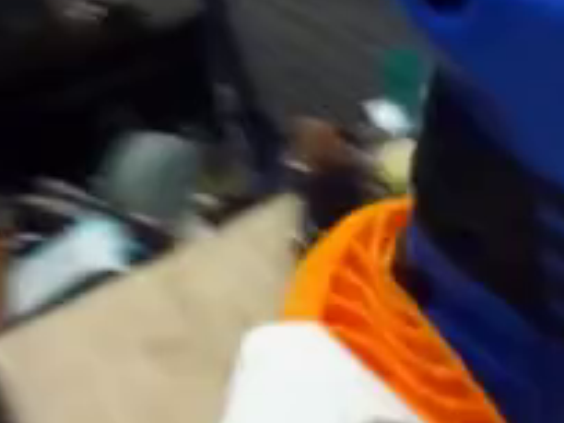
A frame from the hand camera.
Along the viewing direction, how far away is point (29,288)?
118.3 cm, roughly.
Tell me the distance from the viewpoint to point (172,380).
Depth: 94.8 cm.
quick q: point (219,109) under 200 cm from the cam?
No.
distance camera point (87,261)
Estimated at 119.8 cm.
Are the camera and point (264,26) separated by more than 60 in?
Yes.
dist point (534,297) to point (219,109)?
Estimated: 246.0 cm.
